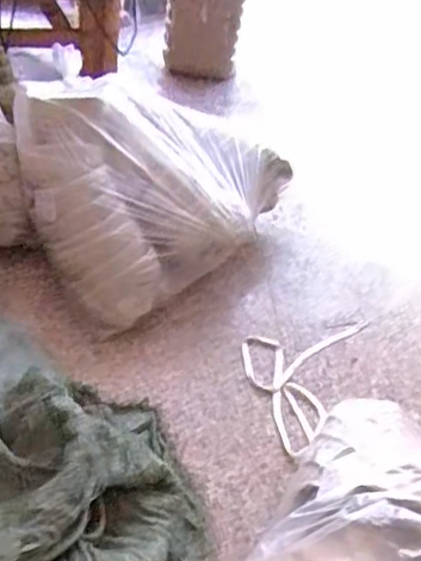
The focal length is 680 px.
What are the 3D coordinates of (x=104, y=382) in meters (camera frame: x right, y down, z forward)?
(-0.166, 0.160, 1.041)

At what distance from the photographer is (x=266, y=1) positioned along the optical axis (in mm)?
1753

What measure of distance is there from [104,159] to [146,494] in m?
0.553

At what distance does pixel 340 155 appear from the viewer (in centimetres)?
165.7

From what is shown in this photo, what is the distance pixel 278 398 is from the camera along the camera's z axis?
1.061 meters

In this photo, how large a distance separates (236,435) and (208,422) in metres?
0.047

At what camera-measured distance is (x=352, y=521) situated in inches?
27.01

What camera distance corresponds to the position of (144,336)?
43.64 inches

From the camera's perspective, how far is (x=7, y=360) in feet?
3.081

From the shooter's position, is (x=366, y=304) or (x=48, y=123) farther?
(x=366, y=304)

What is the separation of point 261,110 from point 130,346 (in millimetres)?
867

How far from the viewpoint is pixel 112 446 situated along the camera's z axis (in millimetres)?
861

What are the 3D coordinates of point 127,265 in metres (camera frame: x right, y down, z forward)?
(-0.130, -0.023, 1.057)

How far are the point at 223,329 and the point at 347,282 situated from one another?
280mm

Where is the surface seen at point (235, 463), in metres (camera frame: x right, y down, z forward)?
(0.036, 0.263, 0.949)

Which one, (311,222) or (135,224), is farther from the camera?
(311,222)

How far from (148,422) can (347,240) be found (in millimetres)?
631

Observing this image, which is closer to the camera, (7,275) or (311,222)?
(7,275)

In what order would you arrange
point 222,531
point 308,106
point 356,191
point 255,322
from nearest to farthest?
point 222,531
point 255,322
point 356,191
point 308,106

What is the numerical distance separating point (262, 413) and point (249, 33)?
1105 millimetres

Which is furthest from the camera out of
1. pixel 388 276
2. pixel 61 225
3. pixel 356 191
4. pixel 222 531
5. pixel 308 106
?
pixel 308 106

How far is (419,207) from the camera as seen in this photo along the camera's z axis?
59.99 inches

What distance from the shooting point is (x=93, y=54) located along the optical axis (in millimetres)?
1502
